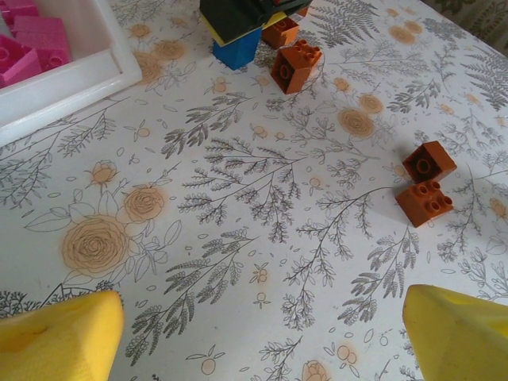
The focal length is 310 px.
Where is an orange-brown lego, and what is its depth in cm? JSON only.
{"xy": [422, 202], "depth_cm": 25.8}
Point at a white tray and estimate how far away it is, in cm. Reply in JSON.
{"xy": [103, 67], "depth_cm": 22.5}
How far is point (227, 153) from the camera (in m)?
0.260
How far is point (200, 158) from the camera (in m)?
0.252
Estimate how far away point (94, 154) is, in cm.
23.2
